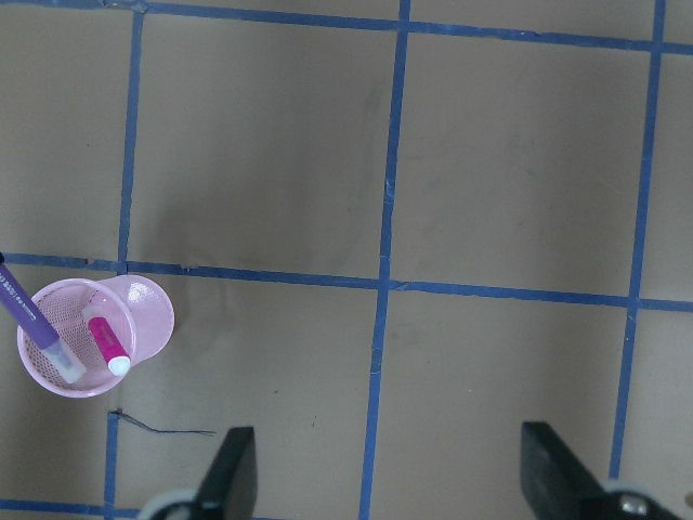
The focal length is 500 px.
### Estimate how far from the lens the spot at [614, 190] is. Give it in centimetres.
It's 47.3 cm away.

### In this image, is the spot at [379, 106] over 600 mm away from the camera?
No.

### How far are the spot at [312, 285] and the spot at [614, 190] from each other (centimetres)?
It comes to 29.8 cm.

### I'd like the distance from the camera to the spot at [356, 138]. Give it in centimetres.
46.9 cm.

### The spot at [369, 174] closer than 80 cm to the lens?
Yes.

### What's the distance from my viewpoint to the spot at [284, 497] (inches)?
Roughly 19.1 in.

